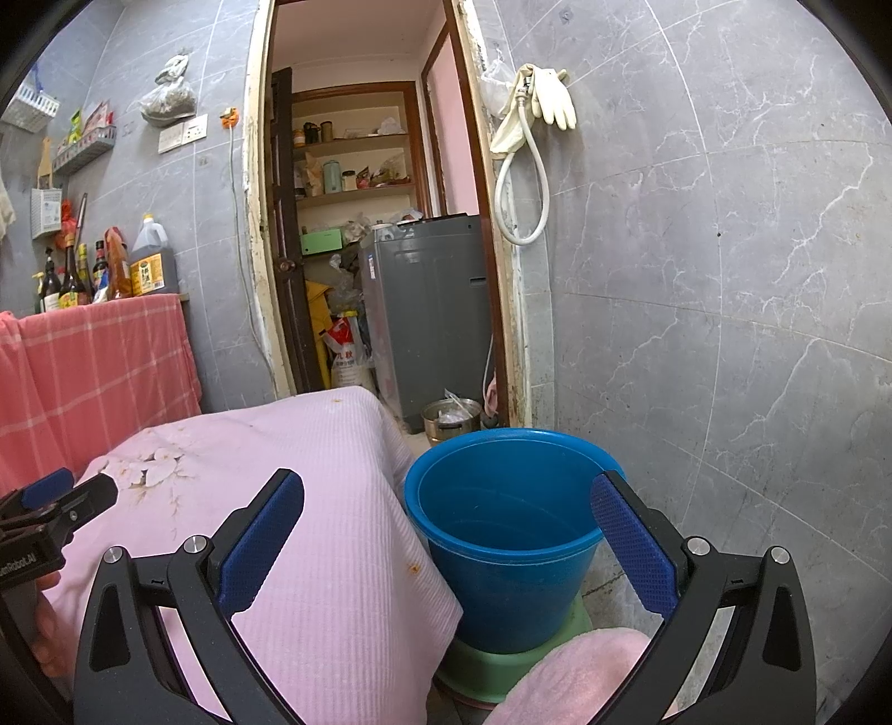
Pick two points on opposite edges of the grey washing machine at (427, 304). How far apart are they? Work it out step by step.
Real size ≈ 71.7 cm
Opposite edges: (417, 222), (439, 398)
Size in the image = sqrt((439 - 417)^2 + (398 - 222)^2) = 177 px
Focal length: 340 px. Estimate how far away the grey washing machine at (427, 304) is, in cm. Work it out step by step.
Depth = focal length * real size / size in the image = 340 * 71.7 / 177 = 137.7 cm
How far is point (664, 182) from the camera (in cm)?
49.3
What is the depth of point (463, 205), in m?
1.65
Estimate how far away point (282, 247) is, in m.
1.48
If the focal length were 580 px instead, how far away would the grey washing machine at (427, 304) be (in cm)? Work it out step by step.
Depth = focal length * real size / size in the image = 580 * 71.7 / 177 = 234.9 cm
